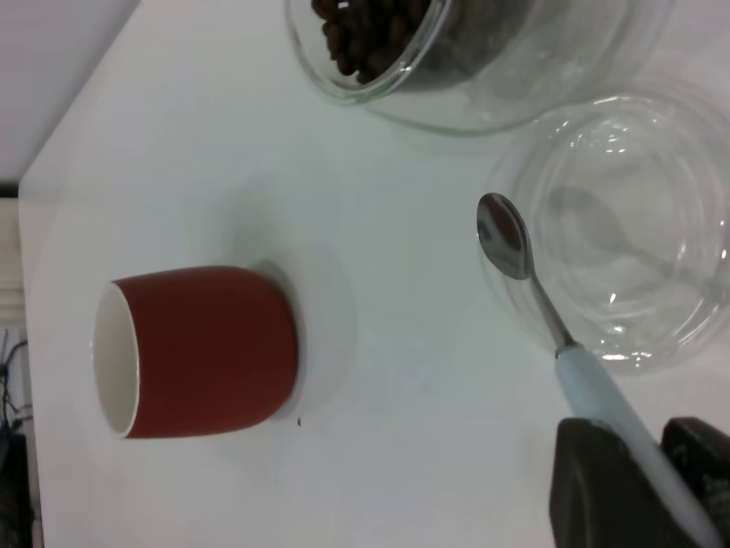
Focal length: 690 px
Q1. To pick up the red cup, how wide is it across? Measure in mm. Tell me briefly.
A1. Approximately 113 millimeters.

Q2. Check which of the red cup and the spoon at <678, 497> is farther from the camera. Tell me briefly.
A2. The red cup, by depth.

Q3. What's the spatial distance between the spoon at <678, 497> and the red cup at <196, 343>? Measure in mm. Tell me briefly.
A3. About 262 millimeters apart.

